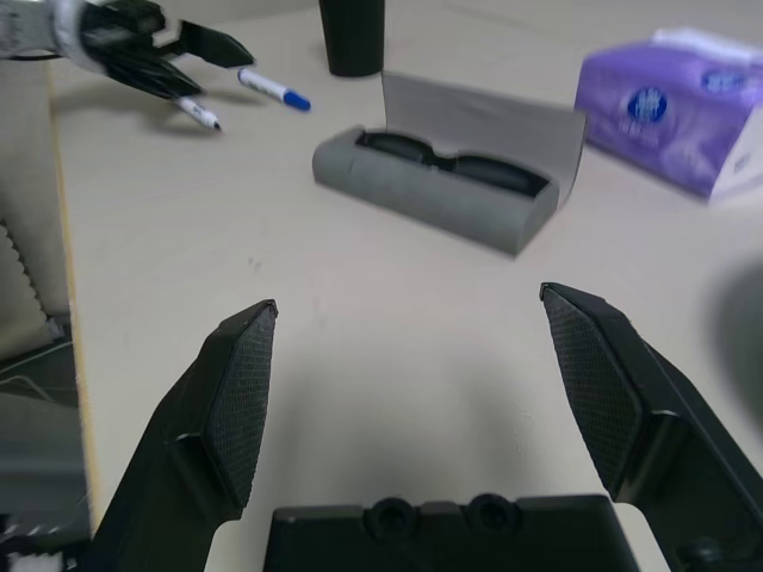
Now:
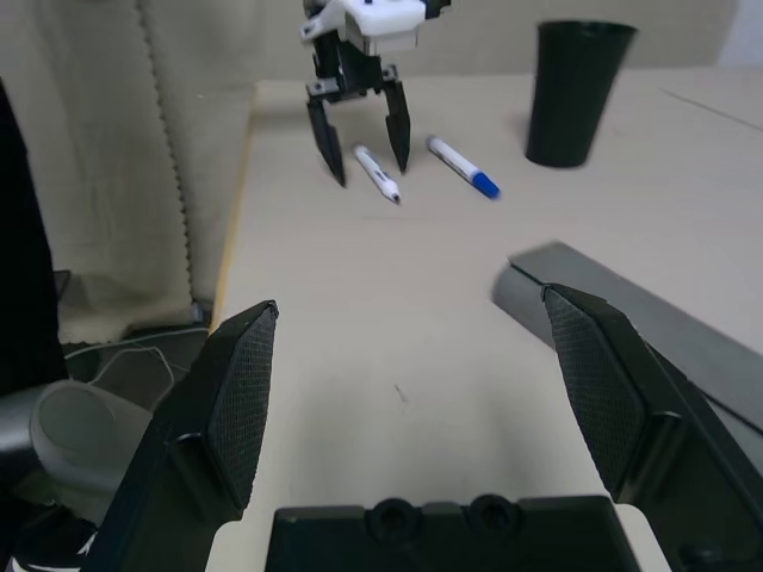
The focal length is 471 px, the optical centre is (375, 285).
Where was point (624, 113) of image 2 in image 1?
[410, 25]
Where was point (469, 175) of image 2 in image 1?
[280, 95]
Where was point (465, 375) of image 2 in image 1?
[304, 244]
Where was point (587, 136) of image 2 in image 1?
[375, 43]
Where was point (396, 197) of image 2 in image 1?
[216, 125]
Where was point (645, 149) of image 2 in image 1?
[430, 50]
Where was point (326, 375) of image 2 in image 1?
[183, 276]
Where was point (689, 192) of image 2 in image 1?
[466, 76]
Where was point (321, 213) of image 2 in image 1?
[147, 158]
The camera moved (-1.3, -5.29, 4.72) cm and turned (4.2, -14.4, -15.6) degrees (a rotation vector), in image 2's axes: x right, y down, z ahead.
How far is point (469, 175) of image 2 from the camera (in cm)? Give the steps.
Match in image 1: (280, 95)
Lens distortion: small
With the camera's turn undone = (280, 95) rotated by (-4.2, 14.4, 15.6) degrees = (447, 133)
Shift in y = 133 - 175 = -42 px
Pixels from centre = 133 - 285 = -152 px
Depth = (focal length * move down - pixels from centre * move ahead) / shift = (471 * (-5.29) - (-152) * 4.72) / (-42) = (-2491.59 - (-717.44)) / (-42) = -1774.15 / (-42) = 42.2 cm
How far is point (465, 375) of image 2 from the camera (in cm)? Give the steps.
Match in image 1: (304, 244)
Lens distortion: small
With the camera's turn undone = (304, 244) rotated by (-4.2, 14.4, 15.6) degrees = (431, 277)
Shift in y = 277 - 375 = -98 px
Pixels from centre = 277 - 285 = -8 px
Depth = (focal length * move down - pixels from centre * move ahead) / shift = (471 * (-5.29) - (-8) * 4.72) / (-98) = (-2491.59 - (-37.76)) / (-98) = -2453.83 / (-98) = 25.0 cm
